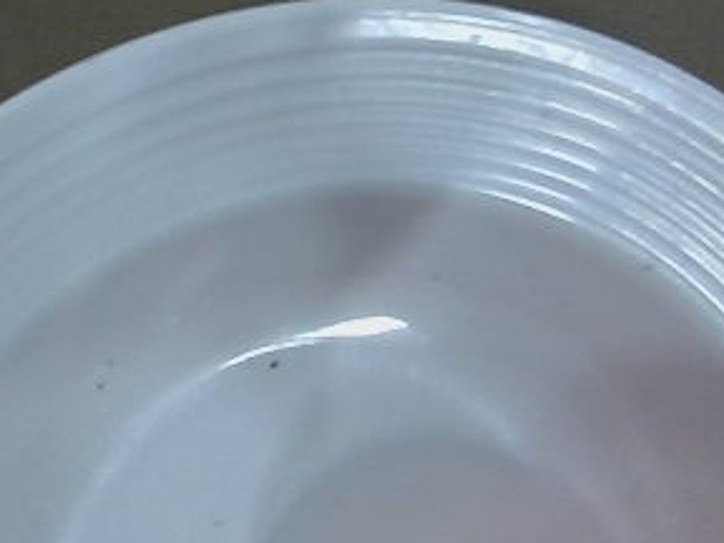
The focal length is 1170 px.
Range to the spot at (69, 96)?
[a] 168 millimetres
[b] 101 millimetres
[a] 168 millimetres
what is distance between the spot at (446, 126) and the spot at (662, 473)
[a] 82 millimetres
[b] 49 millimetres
[a] 82 millimetres
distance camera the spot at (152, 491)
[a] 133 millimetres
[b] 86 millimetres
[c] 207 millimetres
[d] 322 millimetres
[c] 207 millimetres
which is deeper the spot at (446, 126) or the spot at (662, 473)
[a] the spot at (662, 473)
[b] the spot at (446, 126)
[a] the spot at (662, 473)
